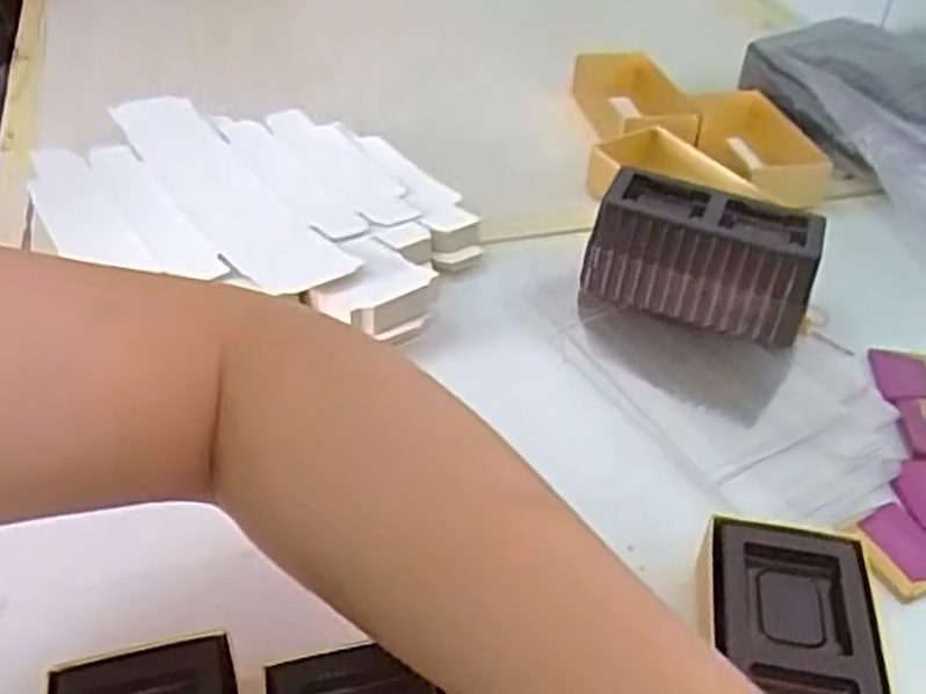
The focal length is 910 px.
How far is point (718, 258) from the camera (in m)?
0.445
